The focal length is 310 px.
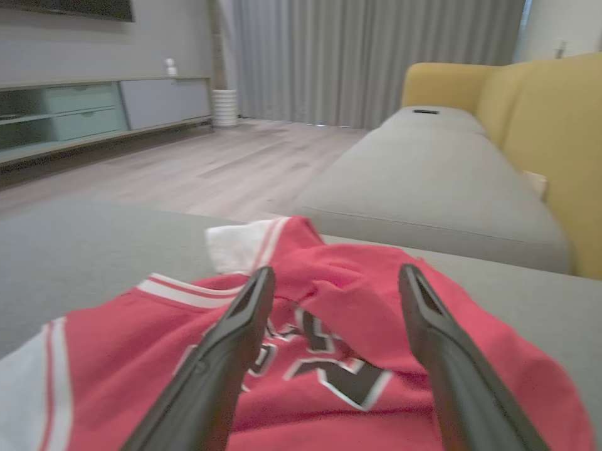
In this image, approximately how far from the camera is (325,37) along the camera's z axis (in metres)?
3.475

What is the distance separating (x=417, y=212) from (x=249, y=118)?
13.047 feet

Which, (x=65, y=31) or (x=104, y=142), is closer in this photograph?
(x=65, y=31)

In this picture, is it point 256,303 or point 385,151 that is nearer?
point 256,303

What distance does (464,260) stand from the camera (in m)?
0.380

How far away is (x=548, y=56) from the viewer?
74.29 inches

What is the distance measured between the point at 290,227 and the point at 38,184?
6.873ft

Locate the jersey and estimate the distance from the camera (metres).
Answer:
(332, 350), 0.213 metres

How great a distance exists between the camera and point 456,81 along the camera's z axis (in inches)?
94.34

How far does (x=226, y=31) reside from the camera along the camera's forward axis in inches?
146.63

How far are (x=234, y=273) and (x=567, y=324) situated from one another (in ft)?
1.042

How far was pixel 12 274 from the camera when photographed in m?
0.350

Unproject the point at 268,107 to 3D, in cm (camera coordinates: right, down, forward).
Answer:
(-39.9, -146.8, 404.0)

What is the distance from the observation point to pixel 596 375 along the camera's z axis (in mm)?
201

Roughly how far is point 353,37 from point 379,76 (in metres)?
0.473

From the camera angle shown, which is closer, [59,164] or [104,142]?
[59,164]

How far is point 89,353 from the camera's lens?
221mm

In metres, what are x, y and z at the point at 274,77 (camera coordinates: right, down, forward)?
(-0.307, -1.755, 3.872)
